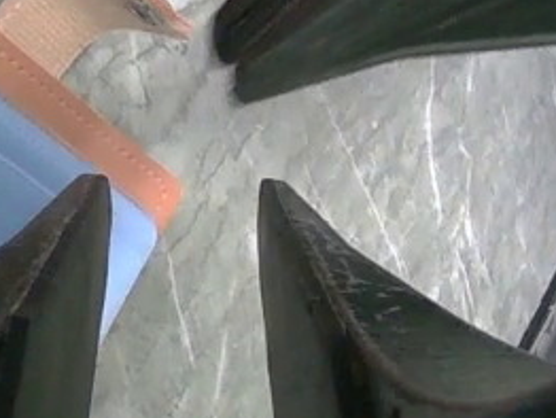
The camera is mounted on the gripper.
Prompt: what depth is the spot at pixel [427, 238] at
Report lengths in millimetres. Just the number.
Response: 327

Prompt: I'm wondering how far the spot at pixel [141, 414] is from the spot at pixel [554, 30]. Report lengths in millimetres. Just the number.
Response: 139

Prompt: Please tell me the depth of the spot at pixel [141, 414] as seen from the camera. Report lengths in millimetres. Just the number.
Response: 218

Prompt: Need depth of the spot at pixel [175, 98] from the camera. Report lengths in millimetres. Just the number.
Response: 228

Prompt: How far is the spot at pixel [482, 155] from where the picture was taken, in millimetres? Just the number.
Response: 363

